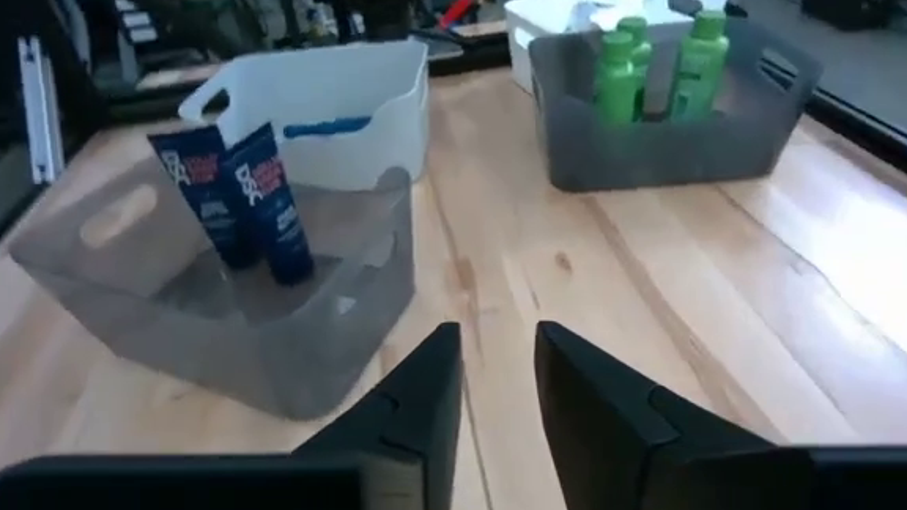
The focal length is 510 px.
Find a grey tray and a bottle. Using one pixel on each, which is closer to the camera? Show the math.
Grey tray: pixel (260, 339), depth: about 21.4 cm
Bottle: pixel (704, 46), depth: about 40.1 cm
Comparison: 21.4 < 40.1
Answer: grey tray
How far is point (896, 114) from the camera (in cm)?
209.0
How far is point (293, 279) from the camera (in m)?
0.35
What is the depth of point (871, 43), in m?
2.67
